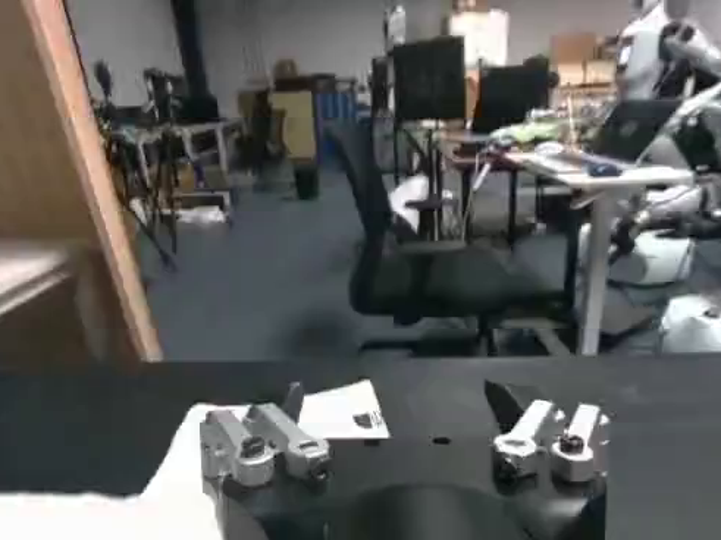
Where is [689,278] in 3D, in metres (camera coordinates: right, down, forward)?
(1.917, 0.047, 2.711)

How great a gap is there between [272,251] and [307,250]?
27.4 centimetres

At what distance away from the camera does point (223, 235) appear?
14.019 feet

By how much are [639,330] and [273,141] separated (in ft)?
18.15

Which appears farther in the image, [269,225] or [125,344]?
[269,225]

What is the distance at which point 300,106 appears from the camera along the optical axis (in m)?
6.59

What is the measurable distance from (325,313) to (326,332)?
0.22 m

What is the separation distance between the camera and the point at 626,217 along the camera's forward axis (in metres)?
1.75

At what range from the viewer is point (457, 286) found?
155.1 centimetres

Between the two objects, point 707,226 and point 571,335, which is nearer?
point 707,226

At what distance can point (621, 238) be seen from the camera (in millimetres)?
1775

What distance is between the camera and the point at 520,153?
203.3 cm

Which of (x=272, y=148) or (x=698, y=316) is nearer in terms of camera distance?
(x=698, y=316)

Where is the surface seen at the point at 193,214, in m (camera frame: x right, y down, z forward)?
(-1.596, -0.523, 4.613)

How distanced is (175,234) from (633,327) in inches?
136.85

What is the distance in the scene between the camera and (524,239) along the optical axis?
140.04 inches

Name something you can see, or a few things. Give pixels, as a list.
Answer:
- shirt (176, 486)

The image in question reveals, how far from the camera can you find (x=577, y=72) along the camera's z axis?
252.95 inches
